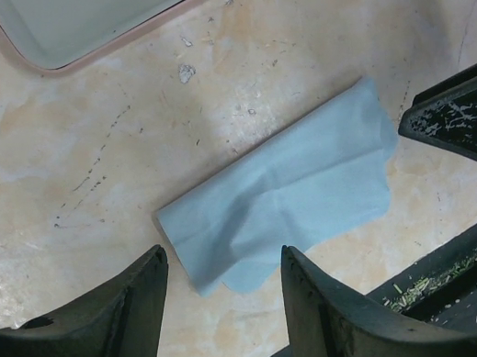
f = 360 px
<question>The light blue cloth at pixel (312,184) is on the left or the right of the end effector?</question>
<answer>right</answer>
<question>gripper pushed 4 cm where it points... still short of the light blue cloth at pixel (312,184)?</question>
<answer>yes</answer>
